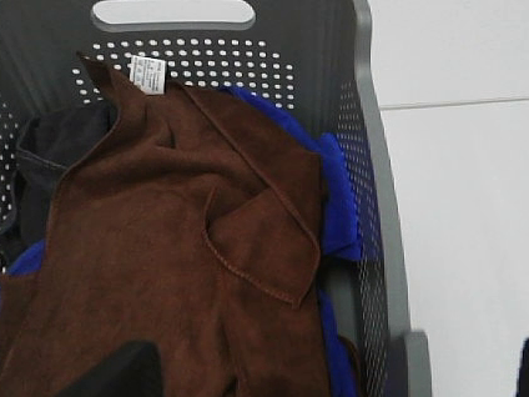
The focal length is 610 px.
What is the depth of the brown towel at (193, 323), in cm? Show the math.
Physical size ≈ 20.5 cm
Edges: (4, 278), (323, 355)
Apparent size = √((323 − 4)² + (355 − 278)²) = 328 px
Distance from the camera = focal length × physical size ÷ apparent size = 610 × 20.5 ÷ 328 = 38.1 cm
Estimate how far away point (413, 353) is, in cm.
25.0
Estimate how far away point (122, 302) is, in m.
0.37
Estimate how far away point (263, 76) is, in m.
0.51
